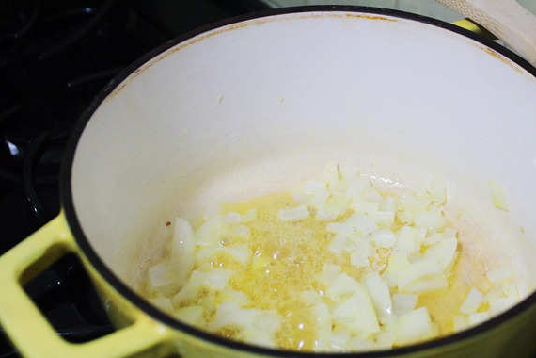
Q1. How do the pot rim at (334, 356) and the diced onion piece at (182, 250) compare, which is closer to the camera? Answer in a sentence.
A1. The pot rim is closer to the camera.

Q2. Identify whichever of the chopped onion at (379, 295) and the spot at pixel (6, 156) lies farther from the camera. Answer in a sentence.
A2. That would be the spot at pixel (6, 156).

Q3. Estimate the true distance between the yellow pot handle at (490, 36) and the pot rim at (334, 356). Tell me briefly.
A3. Best guess: 0.227m.

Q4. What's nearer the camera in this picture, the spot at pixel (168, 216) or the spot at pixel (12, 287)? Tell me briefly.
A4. Should be the spot at pixel (12, 287).

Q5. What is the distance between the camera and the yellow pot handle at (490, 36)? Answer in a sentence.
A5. It's about 0.500m away.

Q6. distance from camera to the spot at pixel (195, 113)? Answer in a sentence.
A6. The depth is 0.514m.

